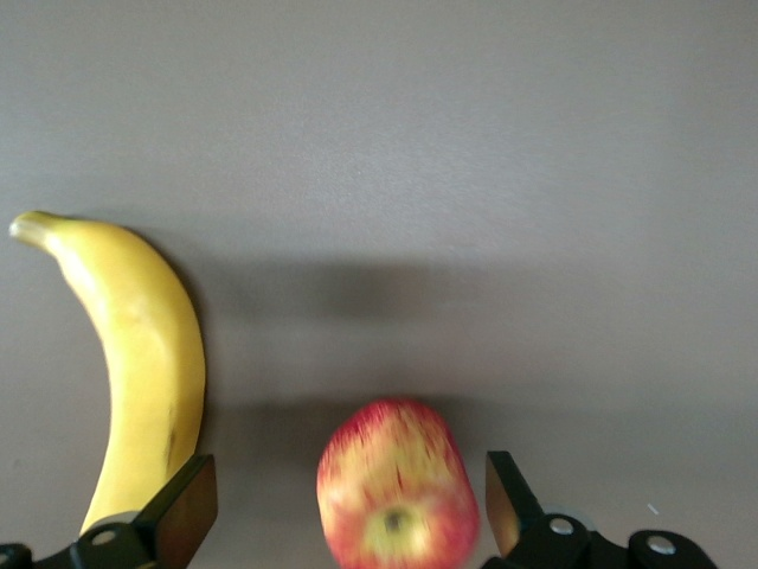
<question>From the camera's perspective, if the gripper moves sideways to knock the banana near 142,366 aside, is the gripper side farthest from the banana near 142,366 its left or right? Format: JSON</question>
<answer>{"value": "right"}</answer>
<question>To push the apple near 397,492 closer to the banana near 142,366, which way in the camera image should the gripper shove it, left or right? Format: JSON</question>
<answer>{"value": "left"}</answer>
